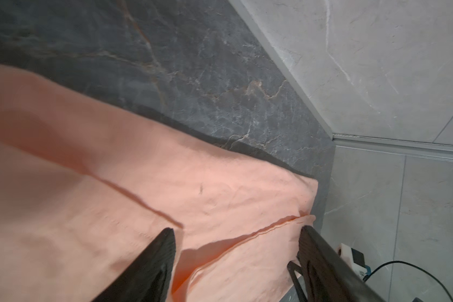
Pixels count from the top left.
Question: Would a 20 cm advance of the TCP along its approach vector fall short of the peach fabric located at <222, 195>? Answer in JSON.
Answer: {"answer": false}

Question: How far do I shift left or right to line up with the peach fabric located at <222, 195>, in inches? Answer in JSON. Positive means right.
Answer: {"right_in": -0.6}

